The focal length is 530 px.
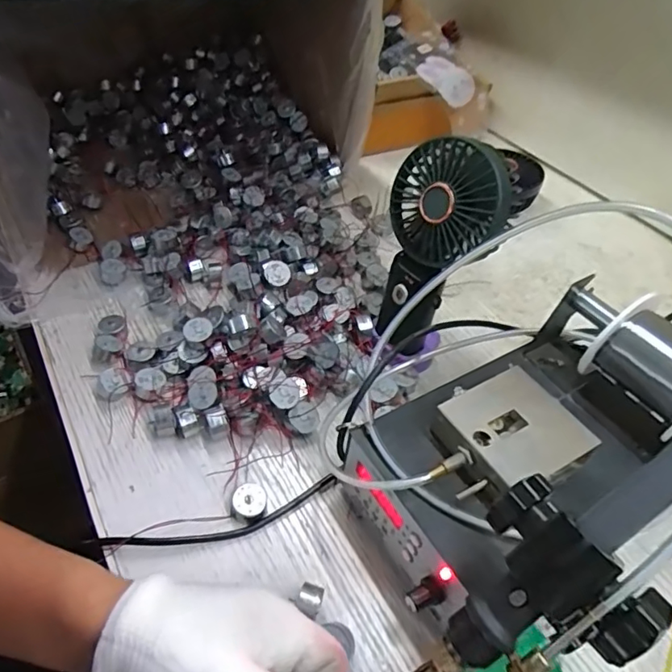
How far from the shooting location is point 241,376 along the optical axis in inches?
16.31

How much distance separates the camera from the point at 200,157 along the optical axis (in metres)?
0.594

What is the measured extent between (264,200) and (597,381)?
14.52 inches

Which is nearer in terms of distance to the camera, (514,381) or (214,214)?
(514,381)

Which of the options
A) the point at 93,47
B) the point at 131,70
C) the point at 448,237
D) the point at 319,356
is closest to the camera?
the point at 448,237

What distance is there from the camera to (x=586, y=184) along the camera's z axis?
0.666 m

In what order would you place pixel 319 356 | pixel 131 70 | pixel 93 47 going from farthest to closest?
pixel 131 70 > pixel 93 47 > pixel 319 356

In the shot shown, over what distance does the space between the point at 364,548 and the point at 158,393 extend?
0.188 m

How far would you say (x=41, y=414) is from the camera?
0.483 metres

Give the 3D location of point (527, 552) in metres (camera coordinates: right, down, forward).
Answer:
(0.071, 0.081, 0.208)

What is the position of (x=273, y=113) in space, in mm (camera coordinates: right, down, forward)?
(-77, -269, 620)

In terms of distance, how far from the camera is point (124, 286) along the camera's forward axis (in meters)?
0.475

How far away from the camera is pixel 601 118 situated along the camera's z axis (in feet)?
2.103

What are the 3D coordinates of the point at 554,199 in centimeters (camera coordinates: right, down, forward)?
(25.5, -16.3, 64.2)

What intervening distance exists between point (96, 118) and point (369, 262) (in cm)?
37.2

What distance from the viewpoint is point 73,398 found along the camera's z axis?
0.401 metres

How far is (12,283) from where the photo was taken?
1.439ft

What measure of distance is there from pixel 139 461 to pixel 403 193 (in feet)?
0.910

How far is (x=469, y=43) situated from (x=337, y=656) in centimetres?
75.1

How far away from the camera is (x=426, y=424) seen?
33.7cm

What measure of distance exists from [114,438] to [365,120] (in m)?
0.412

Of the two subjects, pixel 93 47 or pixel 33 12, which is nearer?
pixel 33 12
